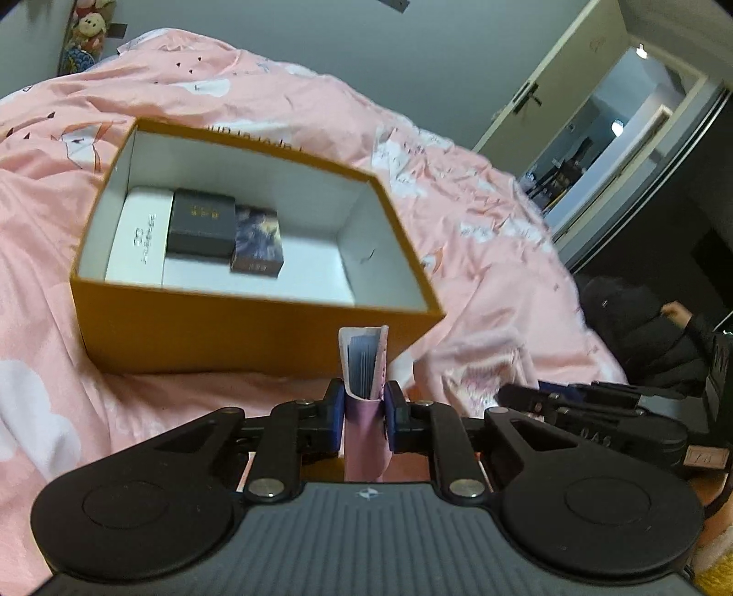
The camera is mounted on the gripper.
If you stretched a string from the spot at [645, 170] straight to the spot at [106, 343], how long would it be, in meters? Format: JSON
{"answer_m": 2.40}

Give me the range from the camera to the spot at [292, 587]. Measure in meters. Format: JSON
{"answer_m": 0.04}

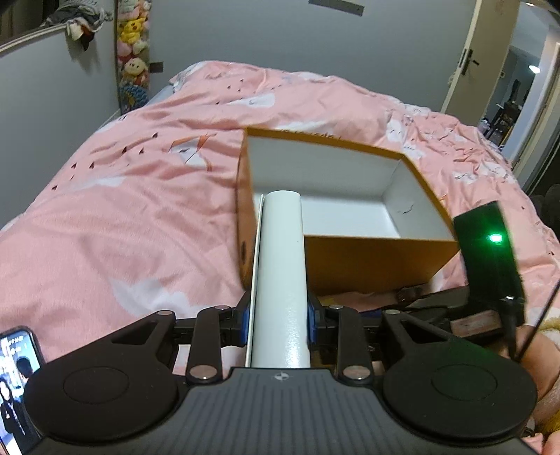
If you stretched a string from the spot at [152, 139] straight to the spot at [313, 38], how long would it be, in meters? Format: JSON
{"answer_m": 1.70}

Give me the range from the camera to the spot at [152, 139]. Measure in meters. Format: JSON
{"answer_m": 0.42}

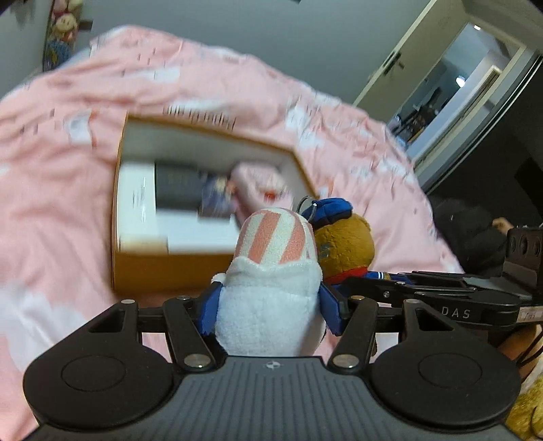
If you stretched a string from the spot at [464, 107] straight to the spot at [220, 132], how long would it be, in meters? Format: JSON
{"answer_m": 3.35}

Give me the range from the camera to the spot at [232, 129]. Measure in meters. Format: JSON
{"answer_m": 0.55}

